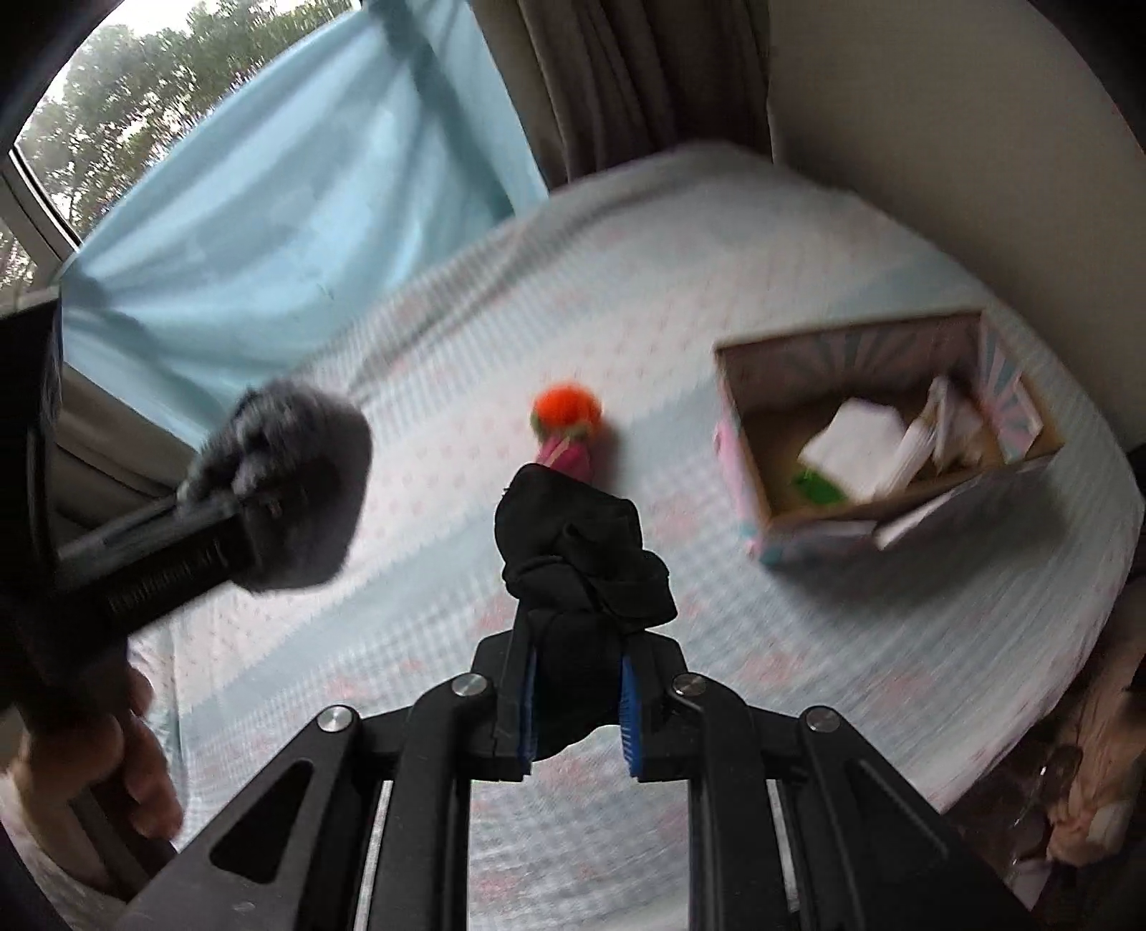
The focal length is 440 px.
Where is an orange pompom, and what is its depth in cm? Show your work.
Position in the image: (566, 409)
Edges: (532, 412), (601, 408)
Apparent size = sqrt((601 - 532)^2 + (412 - 408)^2) = 69 px
Actual size: about 6.6 cm
Distance from the camera = focal length * actual size / apparent size = 440 * 6.6 / 69 = 42.1 cm
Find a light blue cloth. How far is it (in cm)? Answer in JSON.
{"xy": [376, 150], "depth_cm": 62.9}
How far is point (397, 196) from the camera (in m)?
0.732
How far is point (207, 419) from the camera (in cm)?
81.0
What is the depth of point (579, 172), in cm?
70.8
